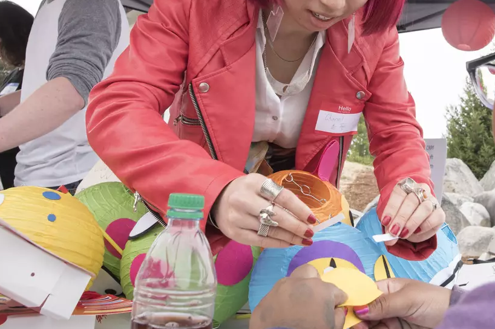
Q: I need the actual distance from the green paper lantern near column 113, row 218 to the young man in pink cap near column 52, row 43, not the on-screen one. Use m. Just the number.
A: 0.7
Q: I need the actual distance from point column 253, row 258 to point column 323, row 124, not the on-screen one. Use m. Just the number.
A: 0.3
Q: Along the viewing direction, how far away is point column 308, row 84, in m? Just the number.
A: 1.4
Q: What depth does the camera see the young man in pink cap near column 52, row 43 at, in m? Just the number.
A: 1.8
